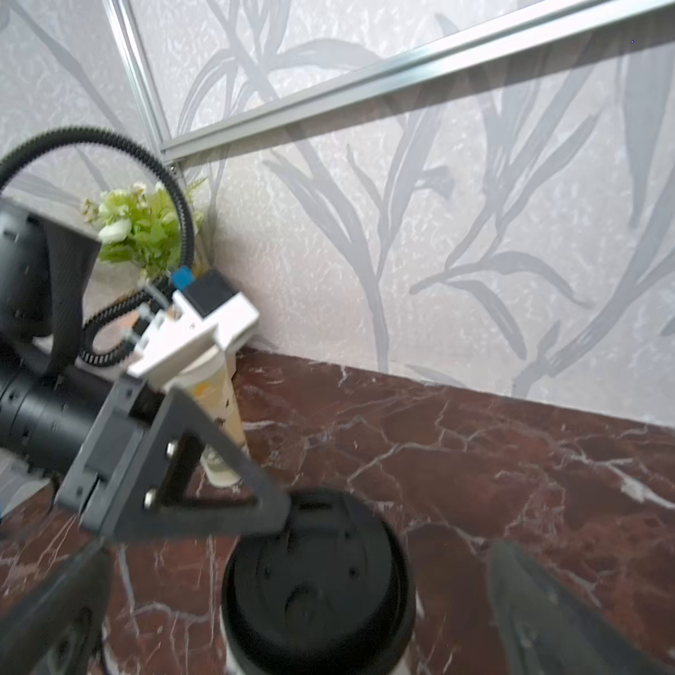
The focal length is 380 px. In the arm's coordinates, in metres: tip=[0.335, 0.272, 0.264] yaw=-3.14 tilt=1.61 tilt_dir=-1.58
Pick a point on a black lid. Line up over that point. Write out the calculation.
Black lid: at (317, 584)
Where the gripper would land: below the picture
Gap right in the picture ≈ -0.009 m
Gap up in the picture ≈ 0.043 m
Picture right, in the arm's axes = (cos(yaw), sin(yaw)) = (cos(-3.14), sin(-3.14)) = (-1.000, -0.002)
Picture up, in the arm's axes = (-sin(yaw), cos(yaw)) = (0.002, -1.000)
Move = gap right * picture right + gap up * picture up = -0.009 * (-1.000, -0.002) + 0.043 * (0.002, -1.000) = (0.009, -0.043) m
Target = tip + move = (0.335, 0.272) + (0.009, -0.043) = (0.344, 0.229) m
Distance to move = sqrt(0.009^2 + (-0.043)^2) = 0.044 m
Lined up already (within 0.02 m)? 0.044 >= 0.02, so no
